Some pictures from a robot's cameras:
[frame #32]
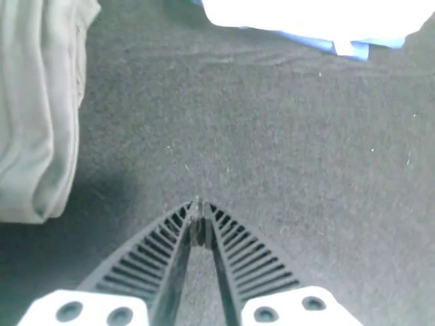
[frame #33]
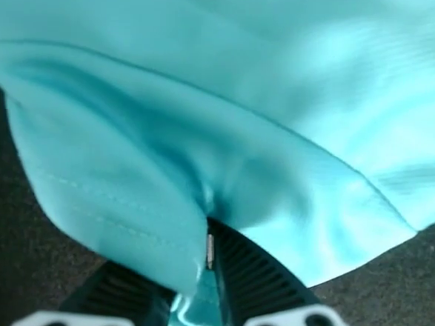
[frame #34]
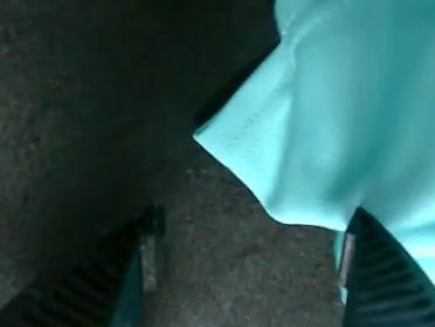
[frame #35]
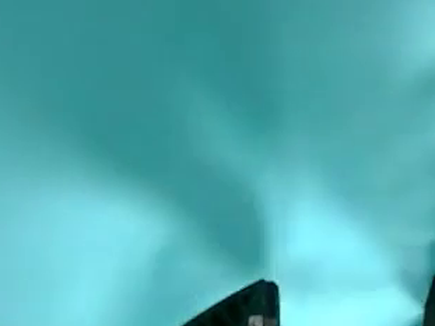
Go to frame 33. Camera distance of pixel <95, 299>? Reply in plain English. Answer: 8.3 centimetres or so.
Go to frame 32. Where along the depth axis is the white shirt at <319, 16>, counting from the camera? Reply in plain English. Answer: I'd estimate 18.5 centimetres.
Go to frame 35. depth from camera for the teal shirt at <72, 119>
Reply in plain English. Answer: Roughly 13.6 centimetres from the viewpoint.
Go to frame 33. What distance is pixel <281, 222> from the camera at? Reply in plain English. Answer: I'd estimate 12.7 centimetres.
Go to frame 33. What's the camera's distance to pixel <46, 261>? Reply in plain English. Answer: Depth: 13.3 centimetres.
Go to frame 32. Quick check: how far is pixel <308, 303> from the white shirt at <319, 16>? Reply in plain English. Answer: Straight line: 16.6 centimetres.
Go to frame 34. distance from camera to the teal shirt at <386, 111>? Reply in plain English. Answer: I'd say 15.0 centimetres.
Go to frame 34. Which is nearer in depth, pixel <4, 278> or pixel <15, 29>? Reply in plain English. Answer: The closer one is pixel <15, 29>.
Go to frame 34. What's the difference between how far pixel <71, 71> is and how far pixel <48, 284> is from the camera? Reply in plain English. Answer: Roughly 7.1 centimetres.
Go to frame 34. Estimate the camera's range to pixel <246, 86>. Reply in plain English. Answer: Depth: 17.2 centimetres.
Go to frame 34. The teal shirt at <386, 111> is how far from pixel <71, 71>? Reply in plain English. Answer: Just about 9.9 centimetres.
